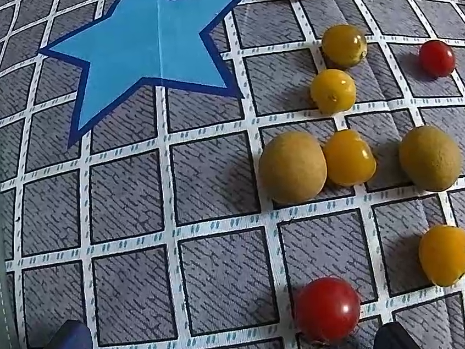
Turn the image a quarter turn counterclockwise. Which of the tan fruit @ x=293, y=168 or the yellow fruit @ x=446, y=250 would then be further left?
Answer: the tan fruit
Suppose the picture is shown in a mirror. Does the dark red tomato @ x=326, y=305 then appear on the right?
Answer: no
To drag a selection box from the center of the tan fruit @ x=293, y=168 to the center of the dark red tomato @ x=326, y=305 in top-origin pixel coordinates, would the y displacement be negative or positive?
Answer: positive
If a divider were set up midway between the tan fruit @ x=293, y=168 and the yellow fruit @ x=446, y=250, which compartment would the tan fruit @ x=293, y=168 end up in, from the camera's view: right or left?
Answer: left
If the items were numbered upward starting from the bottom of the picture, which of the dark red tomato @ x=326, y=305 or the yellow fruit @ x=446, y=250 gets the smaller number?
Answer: the dark red tomato
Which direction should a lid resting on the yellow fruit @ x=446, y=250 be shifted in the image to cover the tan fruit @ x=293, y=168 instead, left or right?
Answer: left
